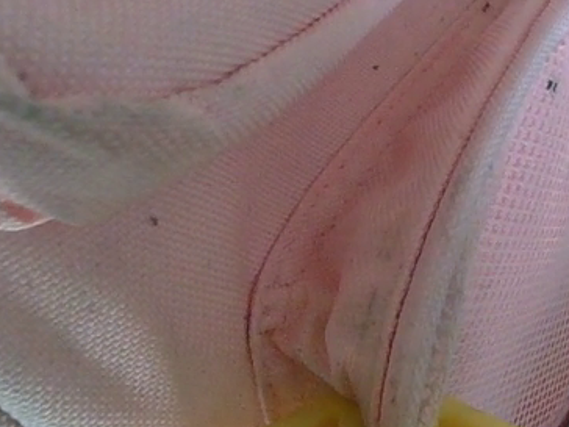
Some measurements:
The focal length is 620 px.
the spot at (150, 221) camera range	3.9 inches.
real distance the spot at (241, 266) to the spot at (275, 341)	0.5 inches.
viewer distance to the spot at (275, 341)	4.0 inches.
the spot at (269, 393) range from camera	4.1 inches.
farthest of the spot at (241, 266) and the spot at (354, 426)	The spot at (241, 266).
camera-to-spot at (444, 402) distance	3.2 inches.
